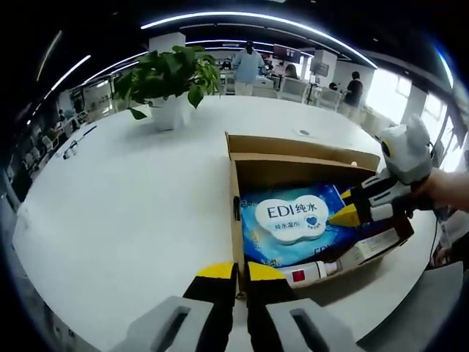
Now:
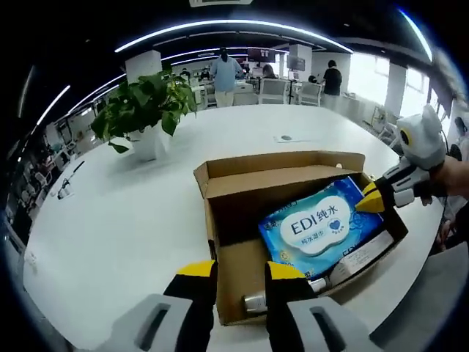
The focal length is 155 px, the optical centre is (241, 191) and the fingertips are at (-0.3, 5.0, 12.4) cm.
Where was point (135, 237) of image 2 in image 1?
[142, 200]
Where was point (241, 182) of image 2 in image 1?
[266, 156]
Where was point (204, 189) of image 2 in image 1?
[230, 154]
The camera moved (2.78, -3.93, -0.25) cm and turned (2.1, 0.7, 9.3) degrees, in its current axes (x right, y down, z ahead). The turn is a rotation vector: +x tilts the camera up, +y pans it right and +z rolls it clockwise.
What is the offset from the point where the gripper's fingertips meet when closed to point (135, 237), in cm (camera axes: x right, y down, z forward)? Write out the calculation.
In image 1: (142, 200)
Lens distortion: too large to triangulate
Depth by eye ≈ 25.1 cm
Right of the camera ≈ -21.7 cm
Down from the camera ≈ 9.5 cm
From the fingertips = (right, down, depth) − fingertips = (-21.7, 9.5, 25.1) − (-0.3, 5.0, 12.4) = (-21.4, 4.5, 12.7) cm
Between the fingers? no
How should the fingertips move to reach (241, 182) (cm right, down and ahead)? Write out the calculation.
In image 1: (266, 156)
Lens distortion: too large to triangulate
Depth by eye ≈ 25.7 cm
Right of the camera = (x − centre x) × depth ÷ focal length = (241 − 241) × 25.7 ÷ 155 = 0.0 cm
Down from the camera = (y − centre y) × depth ÷ focal length = (182 − 191) × 25.7 ÷ 155 = -1.5 cm
From the fingertips = (right, down, depth) − fingertips = (0.0, -1.5, 25.7) − (-0.3, 5.0, 12.4) = (0.3, -6.5, 13.3) cm
Between the fingers? no
